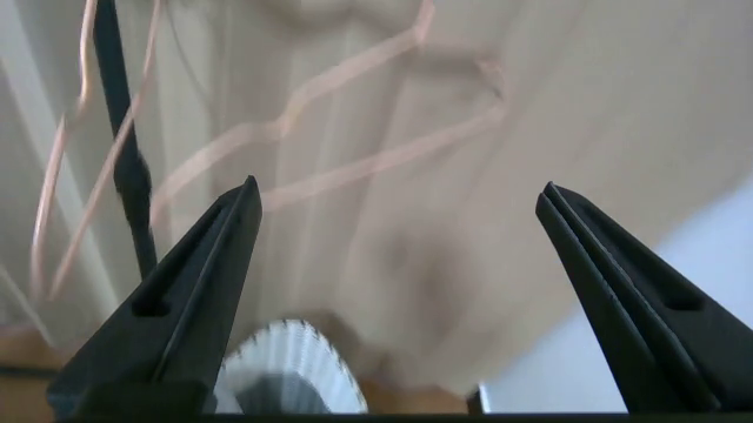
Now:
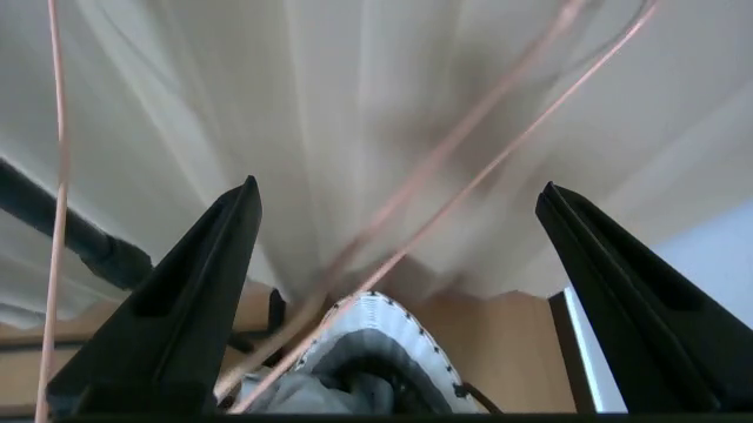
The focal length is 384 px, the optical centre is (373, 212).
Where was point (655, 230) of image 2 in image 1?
[546, 314]
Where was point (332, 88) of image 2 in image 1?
[300, 129]
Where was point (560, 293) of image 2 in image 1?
[476, 392]
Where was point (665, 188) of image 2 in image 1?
[545, 267]
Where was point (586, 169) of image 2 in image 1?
[485, 239]
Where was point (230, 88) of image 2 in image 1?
[226, 111]
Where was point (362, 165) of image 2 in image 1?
[311, 204]
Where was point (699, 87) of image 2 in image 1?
[549, 175]
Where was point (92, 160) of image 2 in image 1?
[90, 151]
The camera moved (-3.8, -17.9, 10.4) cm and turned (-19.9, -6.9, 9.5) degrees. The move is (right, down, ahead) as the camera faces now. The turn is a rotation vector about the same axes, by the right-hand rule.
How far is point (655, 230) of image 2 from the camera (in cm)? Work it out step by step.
In image 1: (546, 314)
Lens distortion: small
Corrected for the turn = (546, 314) rotated by (19.9, 6.9, -9.5) degrees = (606, 146)
Disparity in y = 146 - 230 = -84 px
Pixels from centre = 146 - 212 = -66 px
Depth = (focal length × move down - pixels from centre × move ahead) / disparity = (384 × (-17.9) - (-66) × 10.4) / (-84) = (-6873.6 - (-686.4)) / (-84) = -6187.2 / (-84) = 73.7 cm
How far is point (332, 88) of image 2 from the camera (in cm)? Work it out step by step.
In image 1: (300, 129)
Lens distortion: small
Corrected for the turn = (300, 129) rotated by (19.9, 6.9, -9.5) degrees = (314, -13)
Disparity in y = -13 - 88 = -101 px
Pixels from centre = -13 - 212 = -225 px
Depth = (focal length × move down - pixels from centre × move ahead) / disparity = (384 × (-17.9) - (-225) × 10.4) / (-101) = (-6873.6 - (-2340)) / (-101) = -4533.6 / (-101) = 44.9 cm
